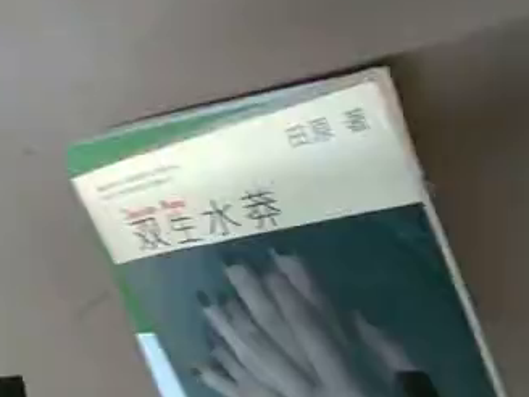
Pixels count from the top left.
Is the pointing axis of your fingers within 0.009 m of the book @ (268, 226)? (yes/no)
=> No
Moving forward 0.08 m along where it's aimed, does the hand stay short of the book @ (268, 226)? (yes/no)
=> Yes
